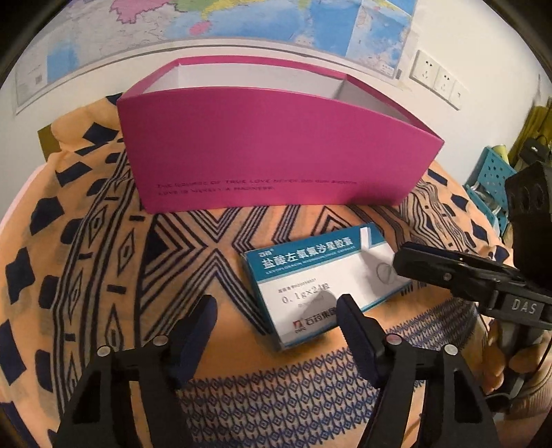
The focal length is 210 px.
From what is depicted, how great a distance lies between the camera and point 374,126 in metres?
0.136

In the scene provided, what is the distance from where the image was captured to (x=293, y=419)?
9.0 cm

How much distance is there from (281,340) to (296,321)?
14 millimetres

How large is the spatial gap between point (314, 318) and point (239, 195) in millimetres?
114

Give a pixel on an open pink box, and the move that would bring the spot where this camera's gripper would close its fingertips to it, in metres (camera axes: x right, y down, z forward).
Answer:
[276, 155], offset (0.000, -0.098, 0.016)

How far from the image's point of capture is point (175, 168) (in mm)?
134

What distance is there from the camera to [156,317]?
0.113 m

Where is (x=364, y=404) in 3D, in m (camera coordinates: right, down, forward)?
(0.056, 0.102, 0.098)

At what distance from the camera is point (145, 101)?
87 mm

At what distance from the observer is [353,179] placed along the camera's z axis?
18.4 cm

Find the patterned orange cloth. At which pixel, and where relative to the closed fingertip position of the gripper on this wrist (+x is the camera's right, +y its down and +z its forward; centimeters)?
(104, 258), offset (-13.4, -2.2, -0.5)

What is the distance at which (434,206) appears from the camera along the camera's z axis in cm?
25.8

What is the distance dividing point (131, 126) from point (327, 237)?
0.158m

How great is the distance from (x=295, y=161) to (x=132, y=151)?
0.121 metres

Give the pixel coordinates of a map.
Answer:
(241,20)

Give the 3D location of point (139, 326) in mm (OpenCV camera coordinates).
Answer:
(-86, 52, 106)

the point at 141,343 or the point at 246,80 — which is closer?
the point at 141,343

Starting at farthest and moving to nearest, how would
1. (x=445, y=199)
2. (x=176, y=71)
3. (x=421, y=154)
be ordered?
(x=445, y=199) > (x=176, y=71) > (x=421, y=154)

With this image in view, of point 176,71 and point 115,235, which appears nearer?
point 115,235

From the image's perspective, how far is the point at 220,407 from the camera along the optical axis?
8.9cm
